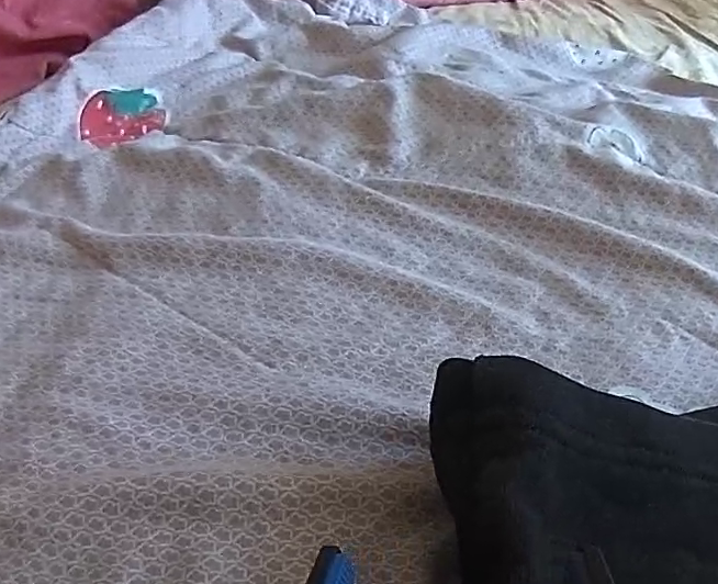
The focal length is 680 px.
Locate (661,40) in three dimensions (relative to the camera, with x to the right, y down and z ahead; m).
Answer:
(0.327, -0.299, 0.680)

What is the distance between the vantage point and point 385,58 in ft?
1.38

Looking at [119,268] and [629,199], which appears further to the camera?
[629,199]

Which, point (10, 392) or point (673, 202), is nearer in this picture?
point (10, 392)

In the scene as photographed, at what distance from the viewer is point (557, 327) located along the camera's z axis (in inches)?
9.13

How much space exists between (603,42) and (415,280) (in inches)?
20.16

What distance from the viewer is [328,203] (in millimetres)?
284

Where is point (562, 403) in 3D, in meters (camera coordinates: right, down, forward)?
(0.049, 0.026, 0.157)

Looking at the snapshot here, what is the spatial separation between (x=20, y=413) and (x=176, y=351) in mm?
54

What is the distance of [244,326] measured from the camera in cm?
22.1

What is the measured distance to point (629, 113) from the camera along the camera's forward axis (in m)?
0.36

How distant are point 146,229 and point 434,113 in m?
0.16

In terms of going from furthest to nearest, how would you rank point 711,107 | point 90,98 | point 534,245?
point 711,107, point 90,98, point 534,245

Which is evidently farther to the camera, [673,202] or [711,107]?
[711,107]

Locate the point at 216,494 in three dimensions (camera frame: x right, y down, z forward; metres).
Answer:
(-0.038, 0.051, 0.168)

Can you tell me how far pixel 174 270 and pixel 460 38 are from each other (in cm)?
31.1

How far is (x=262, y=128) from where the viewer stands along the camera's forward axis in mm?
345

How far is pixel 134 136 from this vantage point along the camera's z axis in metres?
0.36

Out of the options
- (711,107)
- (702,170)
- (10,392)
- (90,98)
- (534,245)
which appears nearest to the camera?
(10,392)

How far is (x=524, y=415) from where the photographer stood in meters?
0.15

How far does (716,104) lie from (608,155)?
0.607 feet

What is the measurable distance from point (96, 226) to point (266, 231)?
74mm

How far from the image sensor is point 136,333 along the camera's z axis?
217 millimetres
